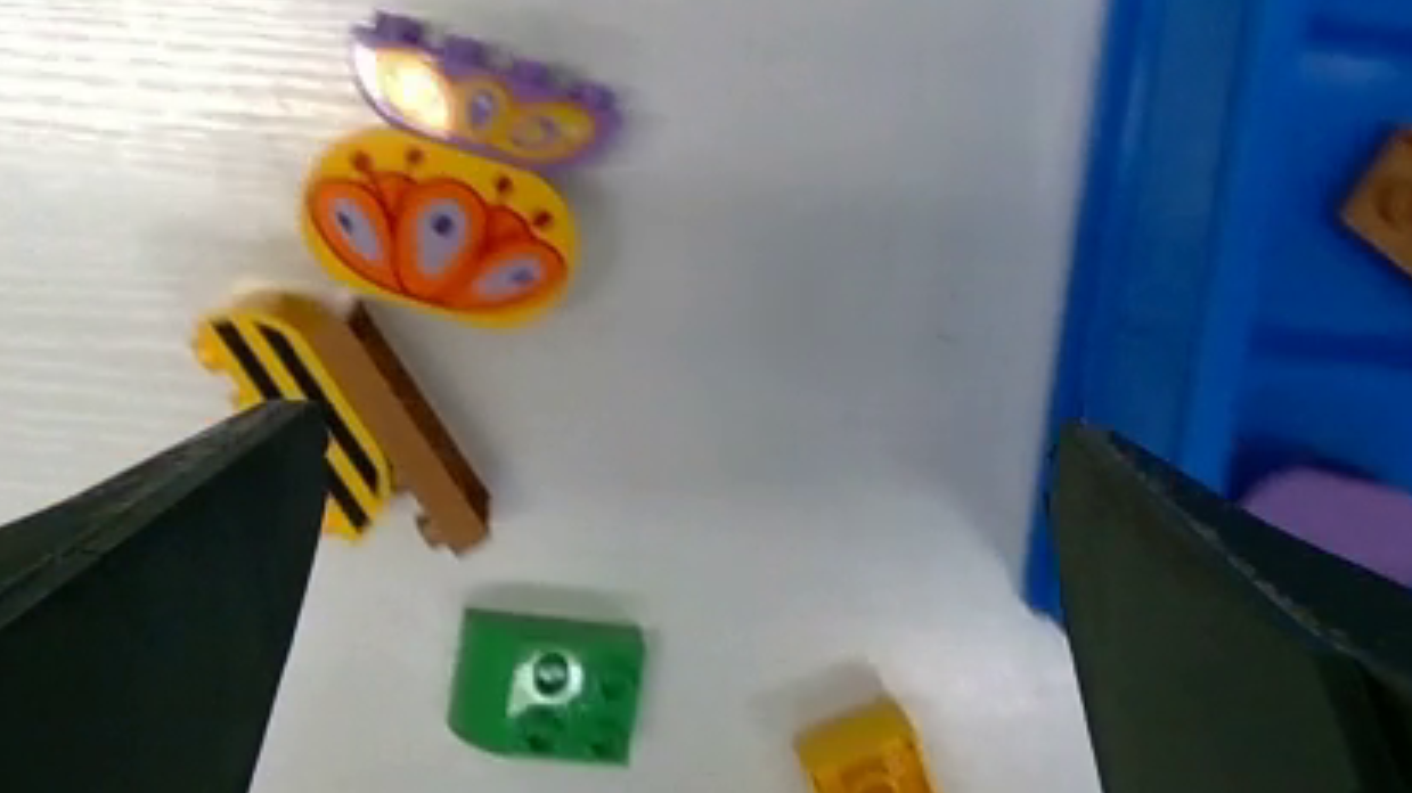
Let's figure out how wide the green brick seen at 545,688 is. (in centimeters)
4.7 centimeters
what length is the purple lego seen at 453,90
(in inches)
2.4 inches
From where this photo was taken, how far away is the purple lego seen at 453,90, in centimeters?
30.2 centimeters
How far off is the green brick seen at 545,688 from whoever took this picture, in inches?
13.4 inches
